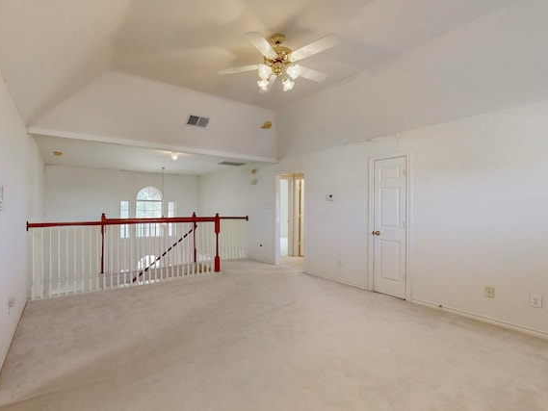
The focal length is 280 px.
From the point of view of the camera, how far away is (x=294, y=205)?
743 centimetres

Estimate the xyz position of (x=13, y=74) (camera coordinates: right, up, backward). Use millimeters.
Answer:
(-2092, 1053, -2204)

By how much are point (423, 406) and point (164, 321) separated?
101 inches

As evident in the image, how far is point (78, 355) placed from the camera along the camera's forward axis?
7.77 ft

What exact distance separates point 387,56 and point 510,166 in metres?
1.79

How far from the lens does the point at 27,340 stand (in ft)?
8.57

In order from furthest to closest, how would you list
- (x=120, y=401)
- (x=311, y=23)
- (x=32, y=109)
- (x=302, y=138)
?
1. (x=302, y=138)
2. (x=32, y=109)
3. (x=311, y=23)
4. (x=120, y=401)

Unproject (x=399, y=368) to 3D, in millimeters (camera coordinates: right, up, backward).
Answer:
(994, -1295, -2206)

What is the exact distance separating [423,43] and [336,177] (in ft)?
7.82

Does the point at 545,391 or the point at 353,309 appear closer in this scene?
the point at 545,391

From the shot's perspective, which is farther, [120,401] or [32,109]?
[32,109]

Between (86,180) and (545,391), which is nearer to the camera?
(545,391)

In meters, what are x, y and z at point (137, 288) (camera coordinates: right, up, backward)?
(-2.16, -1.31, -4.34)

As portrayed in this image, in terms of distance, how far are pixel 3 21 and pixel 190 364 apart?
103 inches

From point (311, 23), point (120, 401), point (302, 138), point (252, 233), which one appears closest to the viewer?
point (120, 401)

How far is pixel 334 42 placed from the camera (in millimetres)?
2284

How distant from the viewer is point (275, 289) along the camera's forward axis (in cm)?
436

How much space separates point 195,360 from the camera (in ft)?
7.52

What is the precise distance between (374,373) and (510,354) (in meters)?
1.35

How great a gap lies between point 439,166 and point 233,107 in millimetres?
3180

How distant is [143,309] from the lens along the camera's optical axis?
347 centimetres

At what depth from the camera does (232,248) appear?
6.78 m

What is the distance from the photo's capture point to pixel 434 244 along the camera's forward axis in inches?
143
